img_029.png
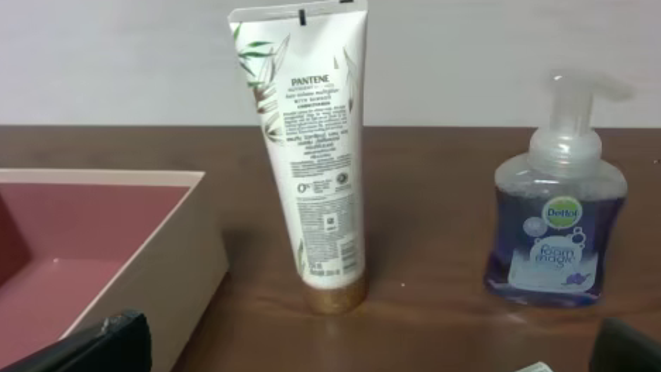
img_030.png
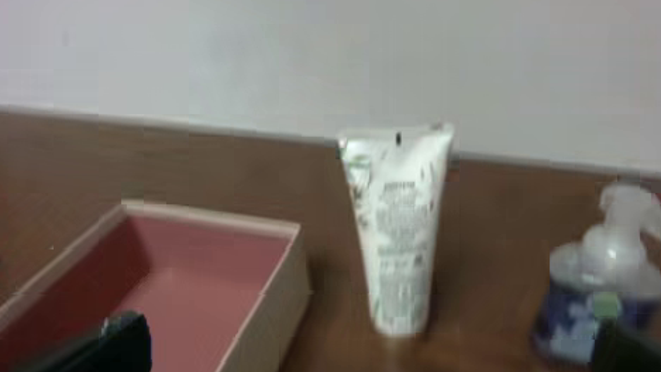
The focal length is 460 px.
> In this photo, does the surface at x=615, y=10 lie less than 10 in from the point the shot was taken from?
Nope
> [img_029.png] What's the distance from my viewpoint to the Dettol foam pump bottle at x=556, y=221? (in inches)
10.9
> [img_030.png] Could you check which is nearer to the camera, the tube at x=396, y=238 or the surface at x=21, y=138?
tube at x=396, y=238
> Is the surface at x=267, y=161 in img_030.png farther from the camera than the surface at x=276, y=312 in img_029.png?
Yep
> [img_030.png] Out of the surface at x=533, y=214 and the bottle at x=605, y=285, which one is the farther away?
surface at x=533, y=214
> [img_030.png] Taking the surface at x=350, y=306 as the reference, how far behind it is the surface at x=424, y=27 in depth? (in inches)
4.5
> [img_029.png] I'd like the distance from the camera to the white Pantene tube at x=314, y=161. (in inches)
10.8
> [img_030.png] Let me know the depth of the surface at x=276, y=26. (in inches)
24.7
